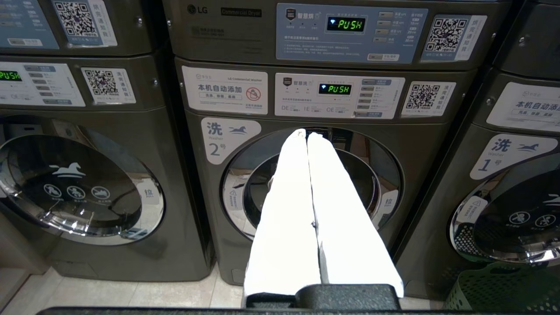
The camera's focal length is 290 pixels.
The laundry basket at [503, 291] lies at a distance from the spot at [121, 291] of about 154.8 cm.
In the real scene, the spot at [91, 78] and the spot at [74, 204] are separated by 50.7 cm, point to point.
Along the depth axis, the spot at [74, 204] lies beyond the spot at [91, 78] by 29.5 cm.
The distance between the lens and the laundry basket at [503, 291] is 110.1 cm.
